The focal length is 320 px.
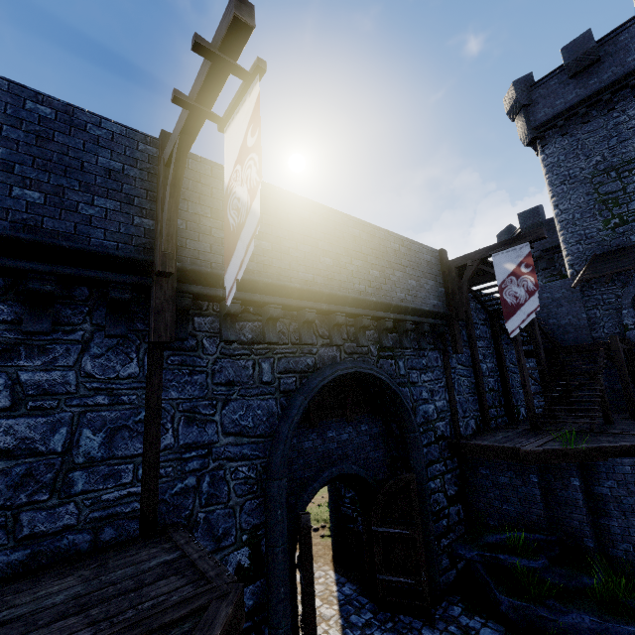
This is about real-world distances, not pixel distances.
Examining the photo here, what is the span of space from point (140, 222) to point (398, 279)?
7.35 metres

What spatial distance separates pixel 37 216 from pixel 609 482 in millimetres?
13949

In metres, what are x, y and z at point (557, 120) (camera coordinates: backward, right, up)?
(-18.12, 13.68, 11.24)

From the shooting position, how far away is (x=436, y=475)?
33.0 feet

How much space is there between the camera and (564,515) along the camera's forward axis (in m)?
8.93

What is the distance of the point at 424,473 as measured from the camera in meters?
9.38

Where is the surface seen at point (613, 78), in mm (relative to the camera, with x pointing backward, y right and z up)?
(-16266, 15173, 12225)

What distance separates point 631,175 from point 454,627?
20.7 metres

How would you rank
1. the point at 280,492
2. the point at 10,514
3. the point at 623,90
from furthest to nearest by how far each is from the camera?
1. the point at 623,90
2. the point at 280,492
3. the point at 10,514

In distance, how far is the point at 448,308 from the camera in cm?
1171

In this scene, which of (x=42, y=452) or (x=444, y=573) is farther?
(x=444, y=573)

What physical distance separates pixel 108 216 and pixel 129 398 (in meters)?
3.04

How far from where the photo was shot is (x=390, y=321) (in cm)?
970

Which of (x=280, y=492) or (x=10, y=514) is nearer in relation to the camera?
(x=10, y=514)

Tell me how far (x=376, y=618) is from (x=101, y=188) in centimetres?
1186

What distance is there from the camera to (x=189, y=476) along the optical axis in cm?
568

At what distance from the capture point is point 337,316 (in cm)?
834

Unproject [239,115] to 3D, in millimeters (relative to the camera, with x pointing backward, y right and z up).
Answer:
(-4367, -1071, 2777)

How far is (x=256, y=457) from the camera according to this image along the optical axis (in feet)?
21.4

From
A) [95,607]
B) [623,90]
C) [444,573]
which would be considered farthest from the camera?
[623,90]

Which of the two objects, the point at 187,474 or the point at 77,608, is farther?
the point at 187,474

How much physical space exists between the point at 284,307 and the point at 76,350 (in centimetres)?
393

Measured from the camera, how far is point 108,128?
18.2 feet
